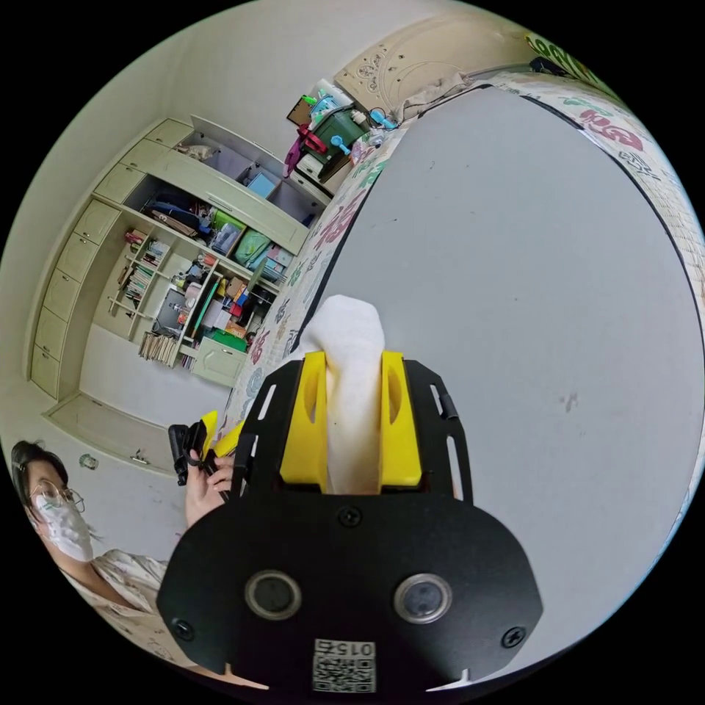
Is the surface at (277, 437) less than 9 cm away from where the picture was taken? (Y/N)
Y
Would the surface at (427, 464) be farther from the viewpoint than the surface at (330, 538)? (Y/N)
Y
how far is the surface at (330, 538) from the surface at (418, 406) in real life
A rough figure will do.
approximately 6 cm
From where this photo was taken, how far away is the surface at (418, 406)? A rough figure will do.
approximately 8 cm
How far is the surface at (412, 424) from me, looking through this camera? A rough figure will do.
approximately 8 cm
